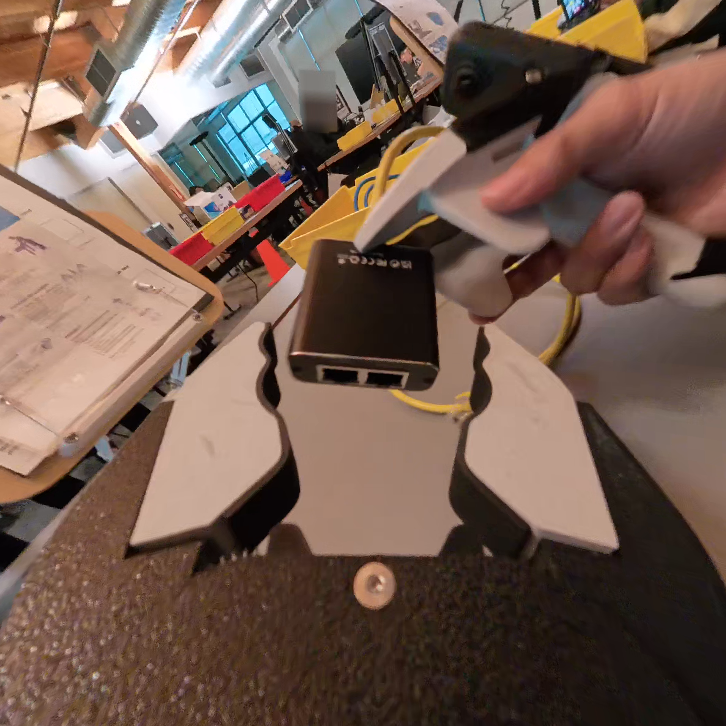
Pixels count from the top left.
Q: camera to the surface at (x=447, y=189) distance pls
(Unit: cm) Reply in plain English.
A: That's 12.5 centimeters.
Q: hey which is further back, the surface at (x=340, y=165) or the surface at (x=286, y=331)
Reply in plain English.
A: My answer is the surface at (x=340, y=165).
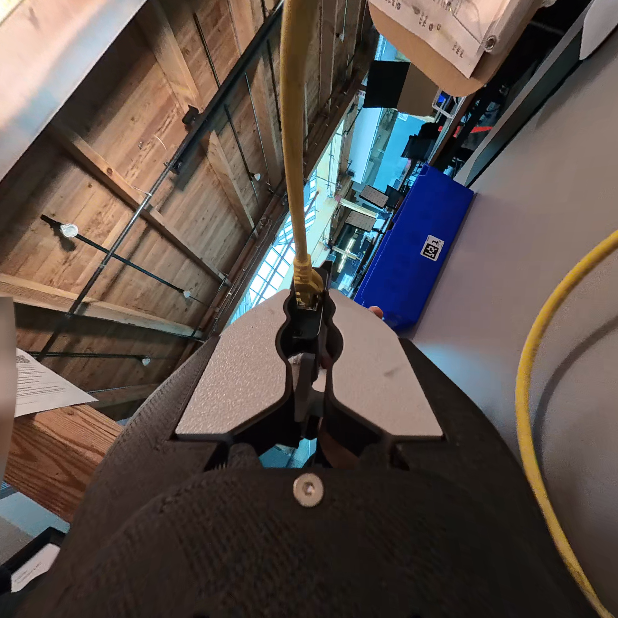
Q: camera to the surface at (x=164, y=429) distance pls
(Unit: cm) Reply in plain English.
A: That's 6.4 centimeters.
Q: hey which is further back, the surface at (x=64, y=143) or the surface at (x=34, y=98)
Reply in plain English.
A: My answer is the surface at (x=64, y=143).
